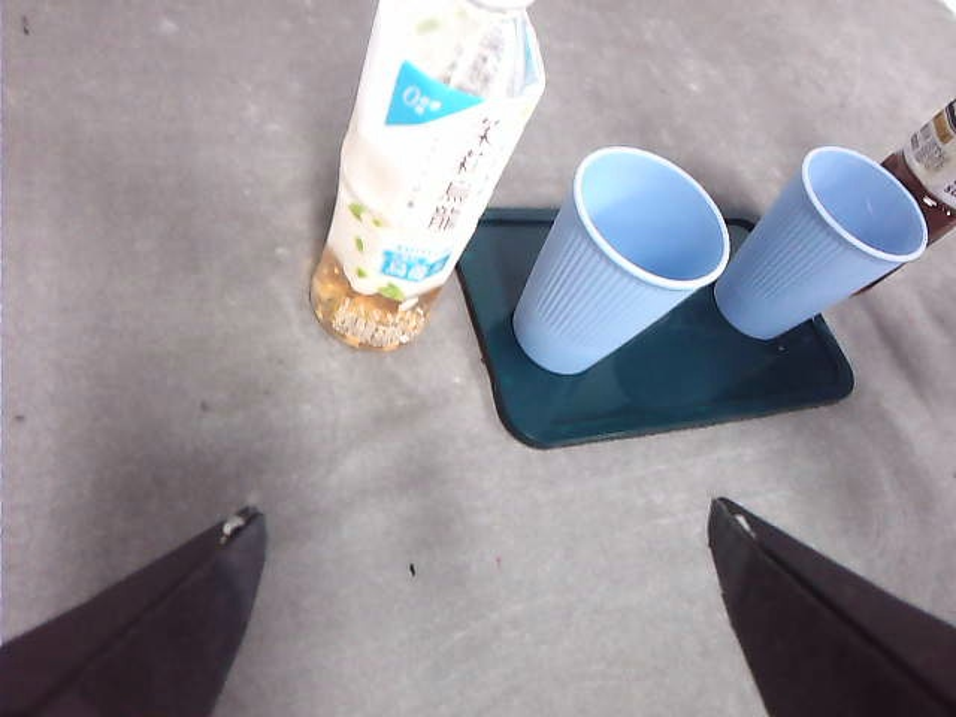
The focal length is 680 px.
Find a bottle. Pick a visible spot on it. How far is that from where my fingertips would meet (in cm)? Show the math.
Where the fingertips would meet: pixel (494, 522), depth ≈ 12.3 cm
Bottle: pixel (453, 73), depth ≈ 23.6 cm
Ahead = object depth - fingertip depth = 23.6 - 12.3 = 11.3 cm
Right of the fingertips ≈ -1.3 cm
Down from the fingertips ≈ -12.9 cm
Distance = √(ahead² + right² + down²) = √(11.3² + (-1.3)² + (-12.9)²) = 17.2 cm
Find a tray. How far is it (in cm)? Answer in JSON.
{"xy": [692, 372], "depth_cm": 42.4}
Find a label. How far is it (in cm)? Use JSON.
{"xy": [931, 148], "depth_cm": 42.6}
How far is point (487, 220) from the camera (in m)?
0.432
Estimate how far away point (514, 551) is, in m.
0.333
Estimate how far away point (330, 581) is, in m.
0.299
